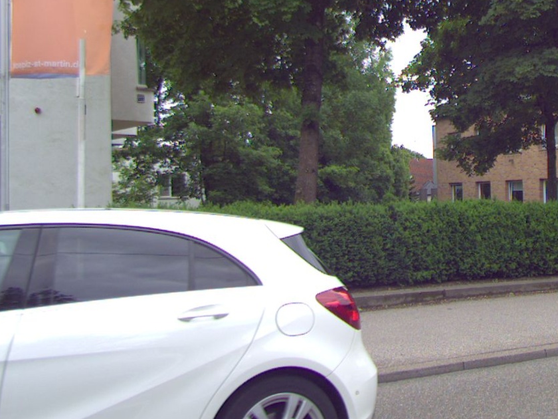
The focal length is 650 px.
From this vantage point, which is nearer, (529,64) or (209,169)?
(529,64)

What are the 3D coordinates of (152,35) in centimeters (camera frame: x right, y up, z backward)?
(-265, 362, -1481)

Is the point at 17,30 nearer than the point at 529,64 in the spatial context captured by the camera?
Yes

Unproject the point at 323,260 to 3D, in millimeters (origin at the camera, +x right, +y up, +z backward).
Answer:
(240, -255, -3470)

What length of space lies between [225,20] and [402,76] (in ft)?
18.9

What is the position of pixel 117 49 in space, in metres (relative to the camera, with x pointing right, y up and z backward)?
(-4.62, 4.55, -20.36)

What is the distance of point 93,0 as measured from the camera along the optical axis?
30.6ft

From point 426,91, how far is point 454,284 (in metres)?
10.7

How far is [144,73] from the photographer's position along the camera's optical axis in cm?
3447

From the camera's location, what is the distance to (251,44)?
1693 centimetres

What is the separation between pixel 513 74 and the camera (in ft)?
34.9

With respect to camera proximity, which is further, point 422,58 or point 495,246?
point 422,58

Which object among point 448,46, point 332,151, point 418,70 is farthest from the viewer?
point 332,151

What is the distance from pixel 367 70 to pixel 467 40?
24042mm

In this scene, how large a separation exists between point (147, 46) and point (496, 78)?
788 centimetres

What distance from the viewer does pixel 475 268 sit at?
10027mm

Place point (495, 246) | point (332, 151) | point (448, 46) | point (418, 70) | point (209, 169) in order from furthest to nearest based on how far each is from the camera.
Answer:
1. point (332, 151)
2. point (209, 169)
3. point (418, 70)
4. point (448, 46)
5. point (495, 246)

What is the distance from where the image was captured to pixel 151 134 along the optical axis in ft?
110

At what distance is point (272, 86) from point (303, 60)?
2329 millimetres

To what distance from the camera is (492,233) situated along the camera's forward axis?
33.0 feet

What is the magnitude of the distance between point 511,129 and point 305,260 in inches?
608

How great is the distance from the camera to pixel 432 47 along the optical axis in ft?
60.4

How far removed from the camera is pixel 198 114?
3085 centimetres
